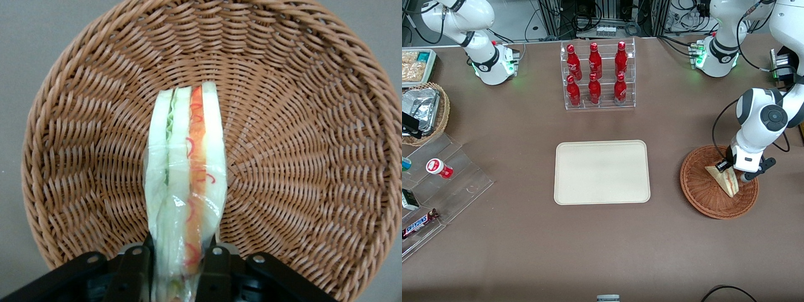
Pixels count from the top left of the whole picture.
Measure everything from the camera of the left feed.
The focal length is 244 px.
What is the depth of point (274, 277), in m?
0.097
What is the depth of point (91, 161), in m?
0.218
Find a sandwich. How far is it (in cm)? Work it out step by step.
Position in the image: (185, 163)
Edge pixels: (144, 194), (226, 190)
Span in the image = √((226 − 144)² + (194 − 190)²) = 82 px
Actual span ≈ 4.6 cm
Distance from the camera = focal length × actual span ÷ span in the image = 244 × 4.6 ÷ 82 = 13.7 cm
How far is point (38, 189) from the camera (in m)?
0.182
